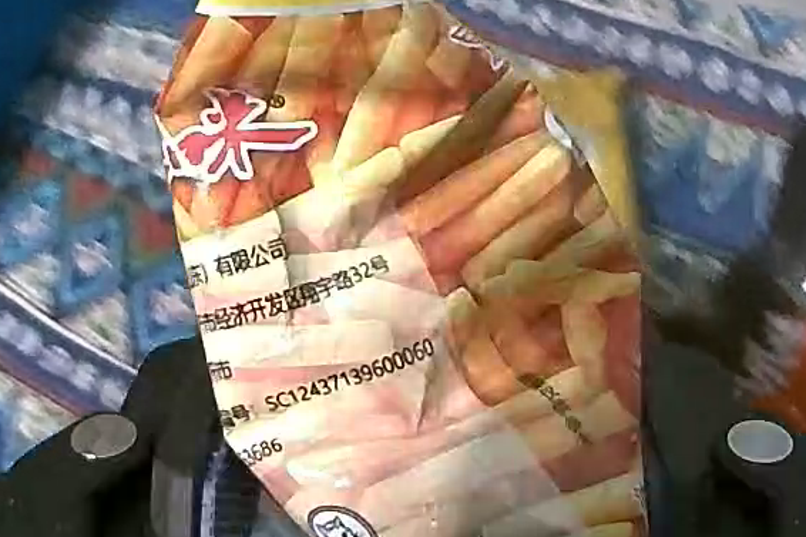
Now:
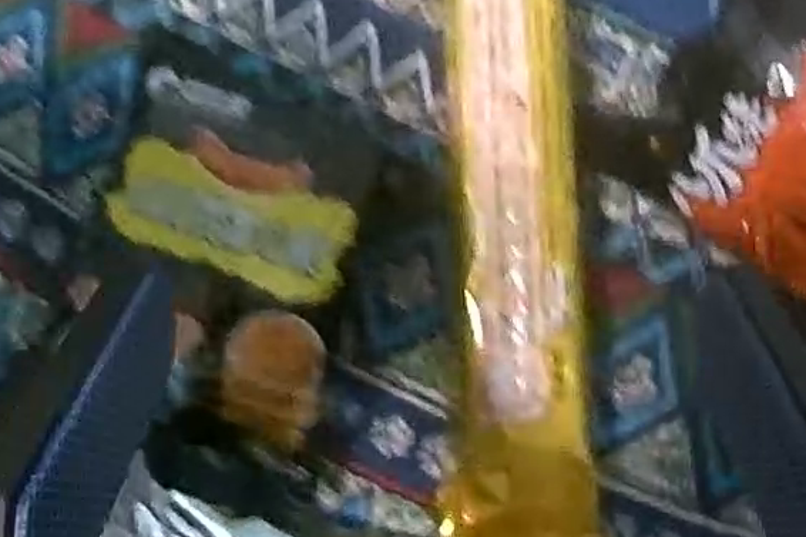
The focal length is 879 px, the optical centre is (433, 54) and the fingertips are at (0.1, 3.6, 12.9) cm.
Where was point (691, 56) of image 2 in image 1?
[742, 268]
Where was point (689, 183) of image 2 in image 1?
[744, 380]
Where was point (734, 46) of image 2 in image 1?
[774, 268]
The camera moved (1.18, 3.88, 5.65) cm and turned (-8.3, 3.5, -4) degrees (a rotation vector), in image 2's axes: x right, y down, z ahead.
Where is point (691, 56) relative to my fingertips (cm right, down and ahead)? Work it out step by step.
Match in image 1: (742, 268)
Lens distortion: too large to triangulate
Depth by eye ≈ 22.6 cm
Right of the camera ≈ 6.8 cm
Down from the camera ≈ 0.0 cm
Offset = (right, down, depth) − fingertips = (6.8, 0.0, 22.6) − (0.1, 3.6, 12.9) = (6.7, -3.6, 9.7) cm
Is that point where the fingertips would close? no
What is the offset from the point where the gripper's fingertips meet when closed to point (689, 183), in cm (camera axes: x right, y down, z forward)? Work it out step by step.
Match in image 1: (744, 380)
Lens distortion: too large to triangulate
Depth by eye ≈ 20.9 cm
Right of the camera ≈ 6.3 cm
Down from the camera ≈ 3.2 cm
Offset = (right, down, depth) − fingertips = (6.3, 3.2, 20.9) − (0.1, 3.6, 12.9) = (6.2, -0.4, 8.0) cm
Is that point where the fingertips would close? no
